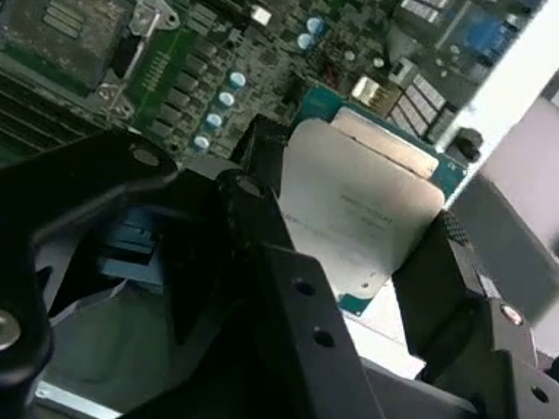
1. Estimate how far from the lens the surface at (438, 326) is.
0.131 metres
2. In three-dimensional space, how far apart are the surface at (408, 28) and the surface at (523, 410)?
0.217 metres
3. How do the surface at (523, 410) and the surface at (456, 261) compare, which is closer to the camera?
the surface at (523, 410)
